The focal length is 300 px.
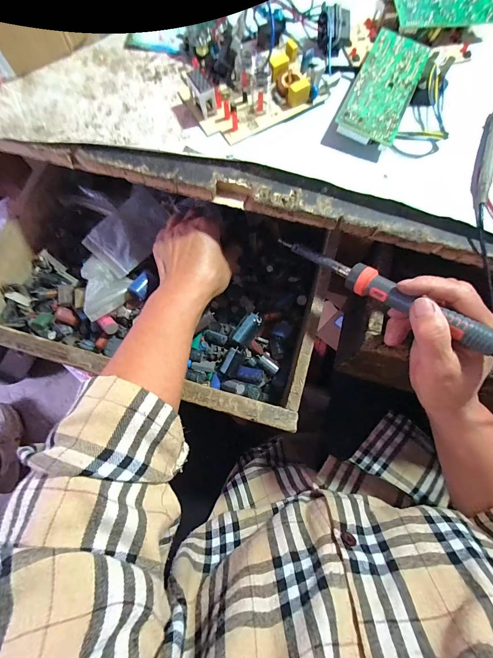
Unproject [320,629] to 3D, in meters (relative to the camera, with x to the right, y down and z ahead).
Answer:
(0.045, 0.184, 0.185)

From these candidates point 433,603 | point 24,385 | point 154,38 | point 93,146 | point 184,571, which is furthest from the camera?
point 24,385

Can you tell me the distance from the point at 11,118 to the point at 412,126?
1.299 ft

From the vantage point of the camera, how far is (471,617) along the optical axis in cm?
18.3

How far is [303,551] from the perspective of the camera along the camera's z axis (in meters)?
0.250

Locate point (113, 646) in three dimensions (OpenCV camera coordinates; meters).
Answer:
(-0.068, 0.163, 0.155)

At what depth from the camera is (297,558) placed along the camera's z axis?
0.245 meters

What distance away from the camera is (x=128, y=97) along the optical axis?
0.991 feet

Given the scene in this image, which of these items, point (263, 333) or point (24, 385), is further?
point (24, 385)

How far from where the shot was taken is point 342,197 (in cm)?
27.3

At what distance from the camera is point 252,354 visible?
0.380 m

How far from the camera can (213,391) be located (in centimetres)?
30.3

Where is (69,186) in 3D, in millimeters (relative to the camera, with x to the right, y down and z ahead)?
(-232, -187, 397)

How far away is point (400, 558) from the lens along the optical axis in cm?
23.3

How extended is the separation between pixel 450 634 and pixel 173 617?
0.565ft

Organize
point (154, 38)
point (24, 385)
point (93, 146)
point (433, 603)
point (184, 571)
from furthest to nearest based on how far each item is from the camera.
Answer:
point (24, 385) > point (154, 38) > point (93, 146) > point (184, 571) > point (433, 603)

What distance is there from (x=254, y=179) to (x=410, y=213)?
0.464ft

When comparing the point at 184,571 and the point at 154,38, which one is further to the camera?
the point at 154,38

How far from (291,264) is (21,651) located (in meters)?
0.385

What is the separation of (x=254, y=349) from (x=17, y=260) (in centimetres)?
31.7

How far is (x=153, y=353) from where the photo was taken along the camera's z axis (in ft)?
0.841

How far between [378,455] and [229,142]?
454 millimetres

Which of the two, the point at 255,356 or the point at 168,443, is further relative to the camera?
the point at 255,356
